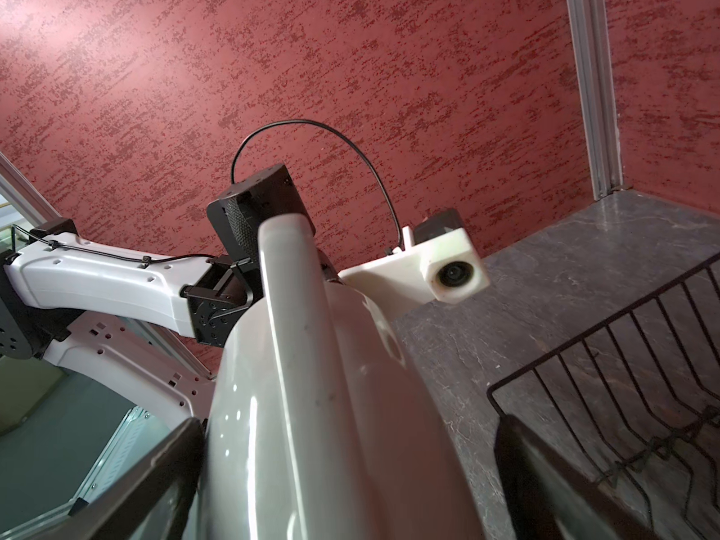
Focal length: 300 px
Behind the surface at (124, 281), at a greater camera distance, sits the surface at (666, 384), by 6.9 cm.
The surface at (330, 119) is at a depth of 55.3 cm.
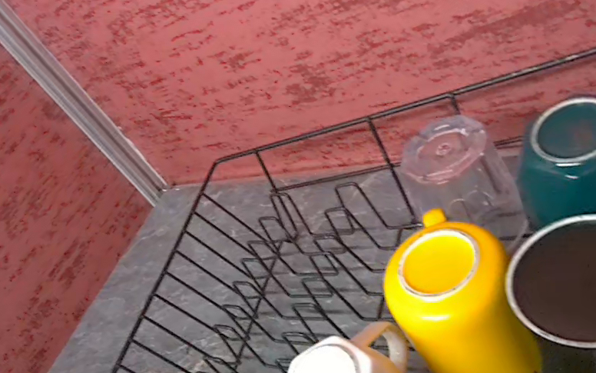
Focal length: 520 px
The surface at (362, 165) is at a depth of 67.7 cm.
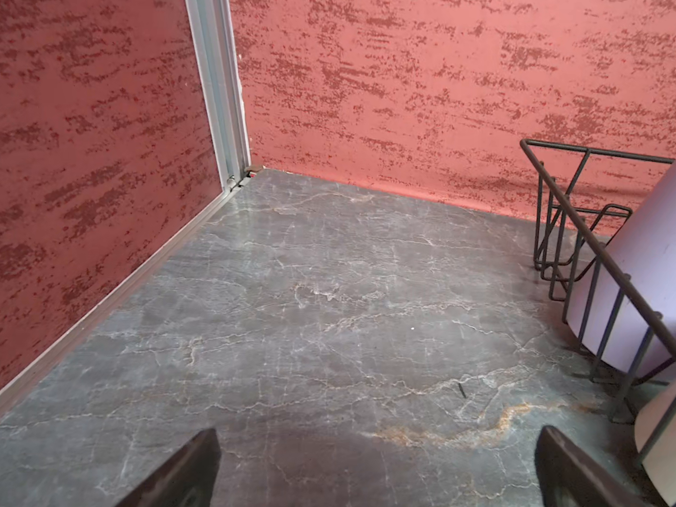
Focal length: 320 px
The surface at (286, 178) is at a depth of 45.2 cm.
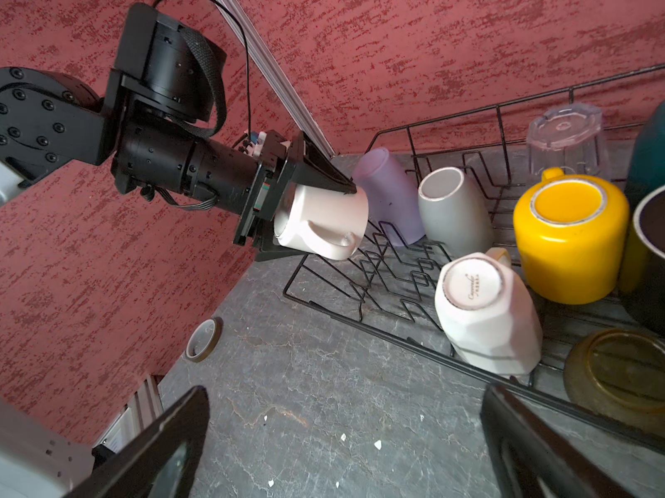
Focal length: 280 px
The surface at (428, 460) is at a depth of 29.4 cm.
